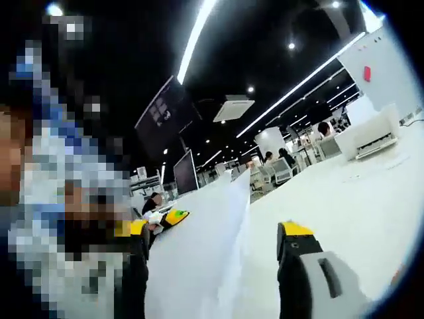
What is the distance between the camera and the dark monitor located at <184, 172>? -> 0.87 m
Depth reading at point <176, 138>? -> 0.86 m
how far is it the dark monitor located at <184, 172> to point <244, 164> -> 4.72 m
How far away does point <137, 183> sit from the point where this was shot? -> 4.36 m
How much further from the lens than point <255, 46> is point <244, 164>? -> 3.45 m
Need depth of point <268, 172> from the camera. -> 3.54 m
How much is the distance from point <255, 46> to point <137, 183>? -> 5.19 m
